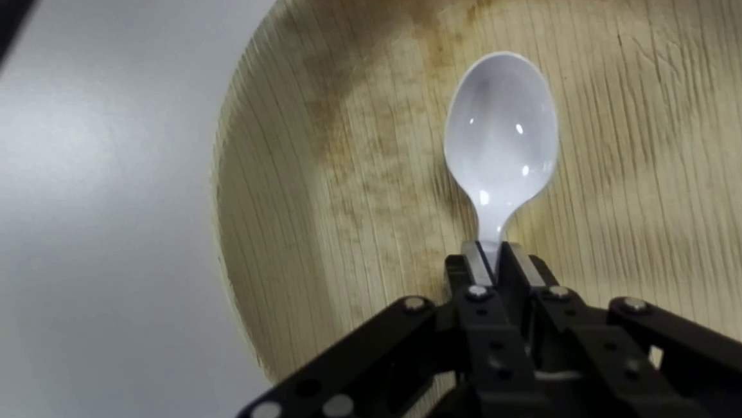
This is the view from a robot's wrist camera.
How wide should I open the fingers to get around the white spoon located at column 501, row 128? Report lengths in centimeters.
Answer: I'd put it at 4.1 centimeters.
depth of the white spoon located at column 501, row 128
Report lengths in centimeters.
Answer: Roughly 16.7 centimeters from the viewpoint.
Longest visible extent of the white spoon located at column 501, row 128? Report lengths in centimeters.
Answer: Looks like 6.9 centimeters.
